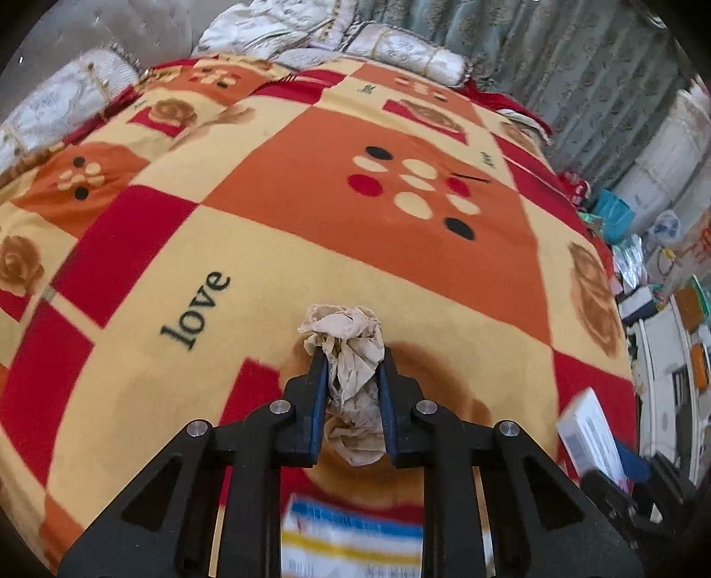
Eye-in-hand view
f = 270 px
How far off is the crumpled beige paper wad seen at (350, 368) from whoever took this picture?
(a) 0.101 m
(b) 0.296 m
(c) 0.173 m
(a)
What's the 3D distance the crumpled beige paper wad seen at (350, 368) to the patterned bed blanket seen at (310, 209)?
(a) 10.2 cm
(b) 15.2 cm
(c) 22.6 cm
(b)
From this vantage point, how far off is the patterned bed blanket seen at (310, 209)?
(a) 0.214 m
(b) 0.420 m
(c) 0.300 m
(a)
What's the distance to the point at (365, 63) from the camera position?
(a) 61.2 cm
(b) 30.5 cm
(a)
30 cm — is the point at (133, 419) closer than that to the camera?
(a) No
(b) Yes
(b)
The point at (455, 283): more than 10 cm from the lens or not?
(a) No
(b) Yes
(b)
